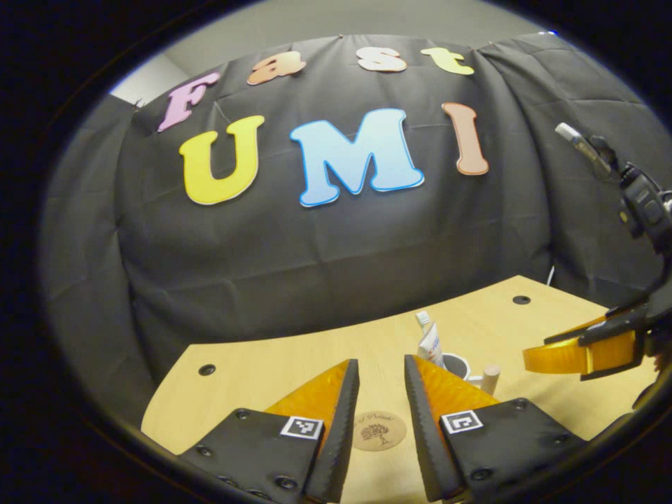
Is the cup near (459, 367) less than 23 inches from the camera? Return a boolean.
True
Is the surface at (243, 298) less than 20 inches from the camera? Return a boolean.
False
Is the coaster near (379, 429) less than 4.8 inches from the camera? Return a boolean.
False
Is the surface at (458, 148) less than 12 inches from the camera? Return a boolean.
False
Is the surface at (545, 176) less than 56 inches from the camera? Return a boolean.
True
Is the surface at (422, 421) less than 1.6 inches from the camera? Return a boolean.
False
